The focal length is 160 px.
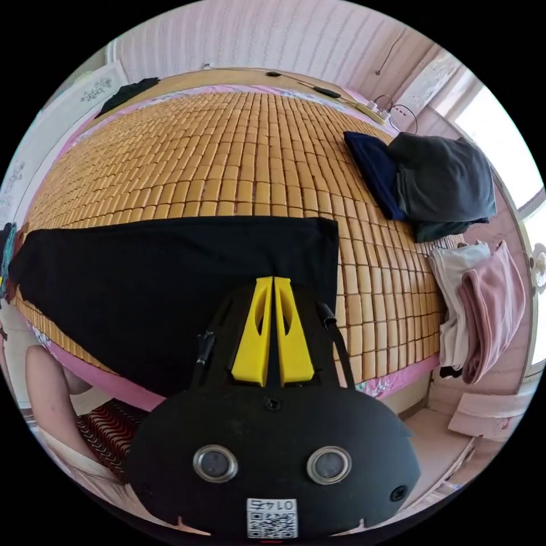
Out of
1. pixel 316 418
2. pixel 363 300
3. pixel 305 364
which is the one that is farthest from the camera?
pixel 363 300

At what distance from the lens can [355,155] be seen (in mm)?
262

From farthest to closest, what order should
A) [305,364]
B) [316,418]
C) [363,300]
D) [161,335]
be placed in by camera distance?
[363,300], [161,335], [305,364], [316,418]

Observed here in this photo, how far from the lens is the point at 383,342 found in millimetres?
186

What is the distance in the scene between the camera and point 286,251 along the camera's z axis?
18.9 cm

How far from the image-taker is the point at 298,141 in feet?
0.865

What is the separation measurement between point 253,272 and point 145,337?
149 mm

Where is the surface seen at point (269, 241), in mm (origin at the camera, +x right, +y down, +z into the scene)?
(-5, -45, 189)

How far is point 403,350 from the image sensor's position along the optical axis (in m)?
0.187

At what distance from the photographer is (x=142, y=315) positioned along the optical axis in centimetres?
14.6

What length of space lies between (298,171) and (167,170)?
0.227 meters

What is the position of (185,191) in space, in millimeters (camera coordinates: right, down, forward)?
(-129, -127, 192)

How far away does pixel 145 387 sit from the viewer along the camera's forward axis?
12.9cm

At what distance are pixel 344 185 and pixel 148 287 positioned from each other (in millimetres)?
339

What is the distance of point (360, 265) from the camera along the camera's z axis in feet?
0.677

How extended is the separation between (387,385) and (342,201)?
0.301 metres

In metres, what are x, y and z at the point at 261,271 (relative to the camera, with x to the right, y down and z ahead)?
(-0.013, -0.008, 0.179)

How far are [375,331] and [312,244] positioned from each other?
148 mm

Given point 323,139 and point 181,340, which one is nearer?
point 181,340

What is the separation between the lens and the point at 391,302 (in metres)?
0.202

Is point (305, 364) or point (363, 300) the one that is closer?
point (305, 364)

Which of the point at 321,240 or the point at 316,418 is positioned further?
the point at 321,240

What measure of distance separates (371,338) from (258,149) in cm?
35.8
